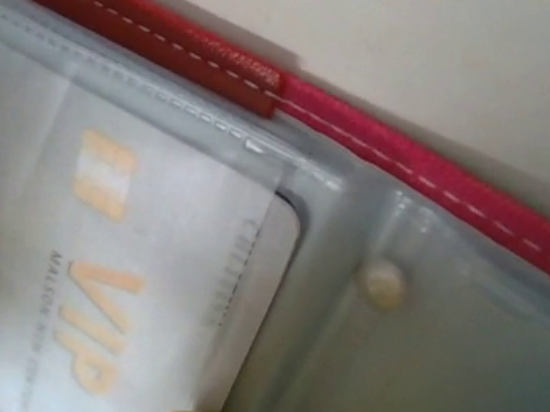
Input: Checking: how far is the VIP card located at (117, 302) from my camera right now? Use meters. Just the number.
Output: 0.091
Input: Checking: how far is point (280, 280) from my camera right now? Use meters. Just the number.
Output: 0.080
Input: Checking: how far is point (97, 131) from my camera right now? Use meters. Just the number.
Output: 0.083
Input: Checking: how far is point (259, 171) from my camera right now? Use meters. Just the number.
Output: 0.076
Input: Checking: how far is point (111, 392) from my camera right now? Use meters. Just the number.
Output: 0.097
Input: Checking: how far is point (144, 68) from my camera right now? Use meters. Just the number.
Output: 0.081
